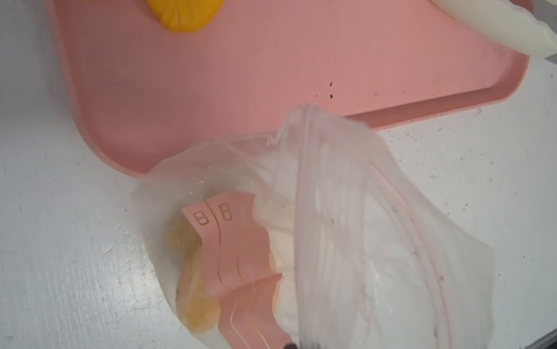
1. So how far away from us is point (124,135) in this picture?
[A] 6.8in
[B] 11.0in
[A]
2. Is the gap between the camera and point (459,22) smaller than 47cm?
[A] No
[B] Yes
[B]
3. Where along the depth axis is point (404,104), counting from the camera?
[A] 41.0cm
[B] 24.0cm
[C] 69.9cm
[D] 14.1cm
[B]
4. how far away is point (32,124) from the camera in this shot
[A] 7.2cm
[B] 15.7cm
[B]
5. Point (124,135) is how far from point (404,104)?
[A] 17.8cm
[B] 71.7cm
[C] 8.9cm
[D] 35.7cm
[A]
